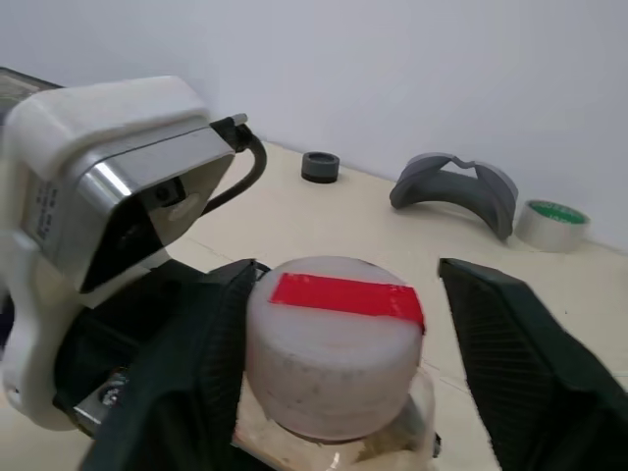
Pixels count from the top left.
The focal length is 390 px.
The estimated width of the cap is 3.6 cm.
